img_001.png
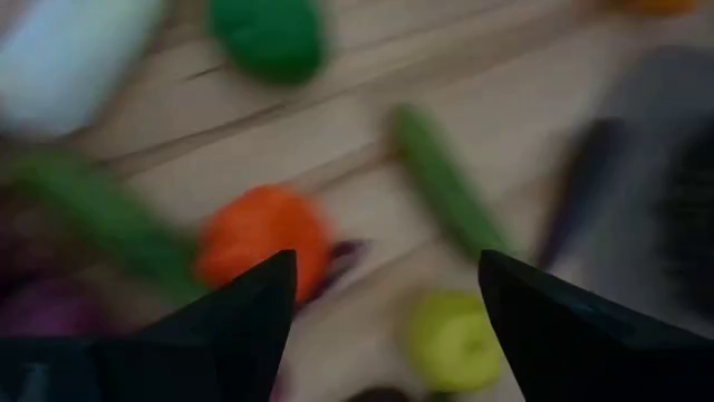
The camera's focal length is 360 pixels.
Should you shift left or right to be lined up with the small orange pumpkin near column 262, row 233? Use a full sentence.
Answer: For the small orange pumpkin near column 262, row 233, it's left.
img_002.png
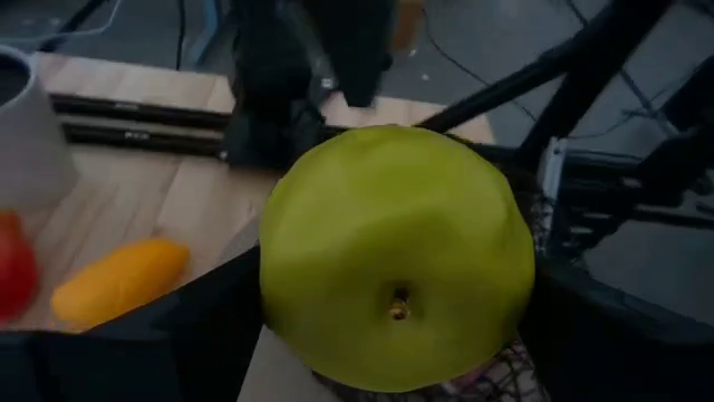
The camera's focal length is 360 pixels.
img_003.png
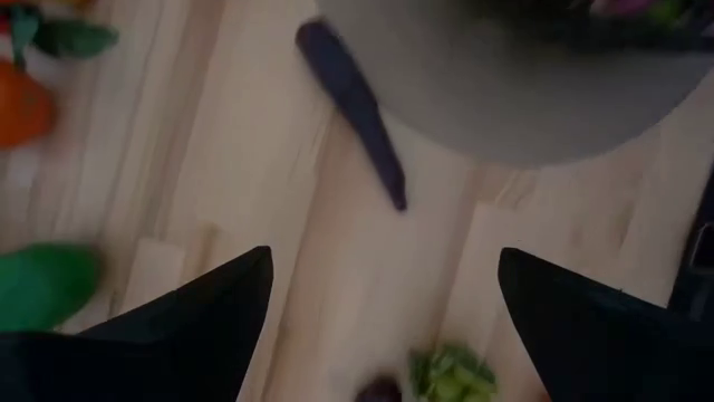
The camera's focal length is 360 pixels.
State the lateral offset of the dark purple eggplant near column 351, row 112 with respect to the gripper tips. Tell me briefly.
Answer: Maybe 0.7 inches left.
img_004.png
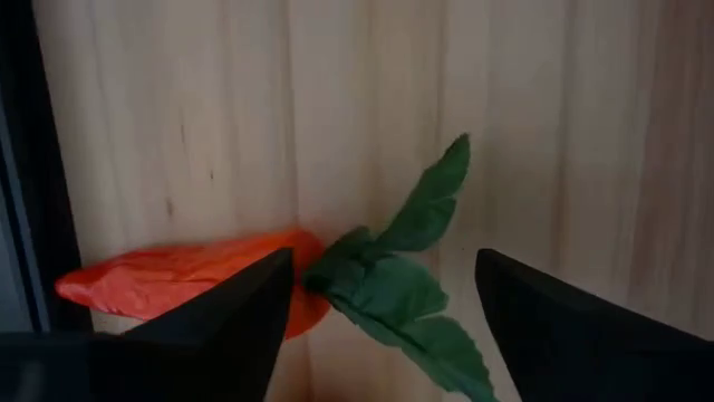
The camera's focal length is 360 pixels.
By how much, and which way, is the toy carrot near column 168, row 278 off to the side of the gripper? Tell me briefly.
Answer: 3.0 inches left.
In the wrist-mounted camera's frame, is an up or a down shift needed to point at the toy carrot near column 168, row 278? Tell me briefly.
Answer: Down, in the camera frame.
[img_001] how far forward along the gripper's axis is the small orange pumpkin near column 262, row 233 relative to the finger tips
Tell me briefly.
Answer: 3.9 inches ahead.
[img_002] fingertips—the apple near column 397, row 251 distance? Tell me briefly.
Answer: That's about 1.4 inches.
